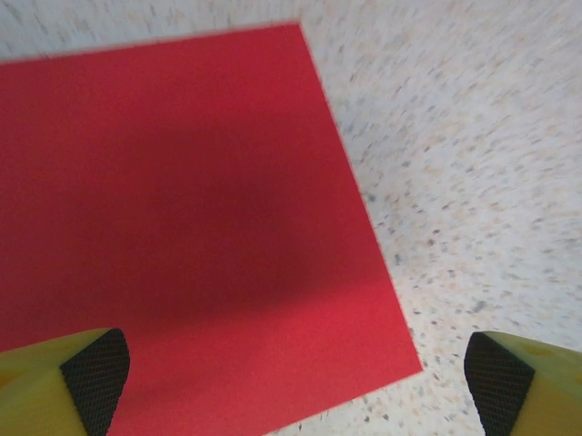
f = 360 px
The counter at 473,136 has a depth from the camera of 8 in.
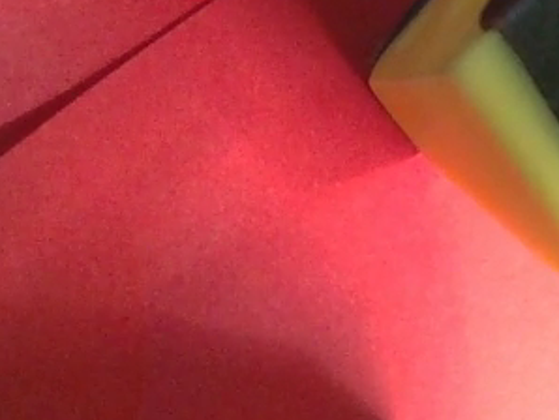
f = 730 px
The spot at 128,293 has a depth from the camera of 3 in.
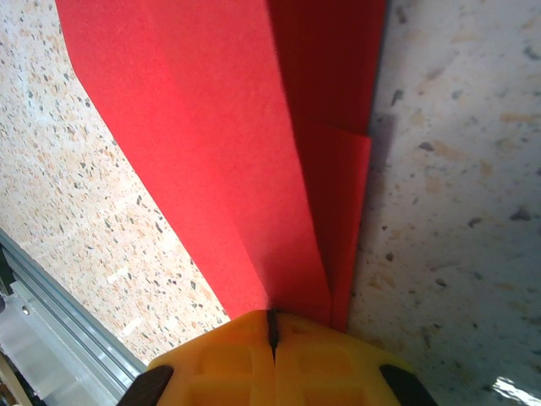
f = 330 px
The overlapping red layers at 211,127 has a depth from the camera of 3 in.
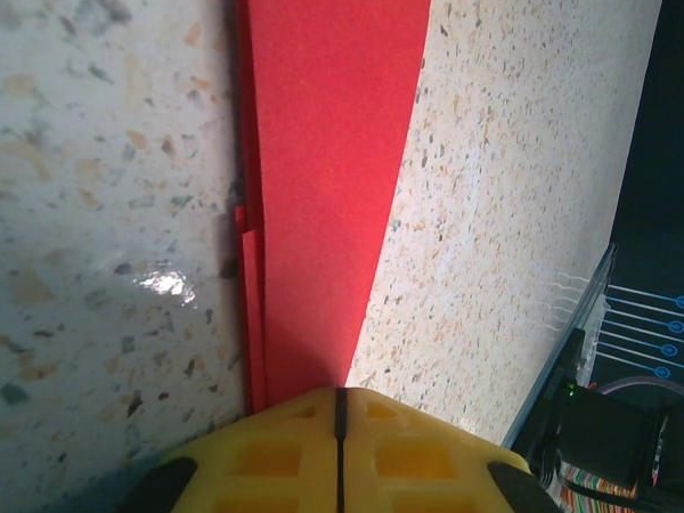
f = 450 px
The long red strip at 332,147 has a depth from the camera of 3 in.
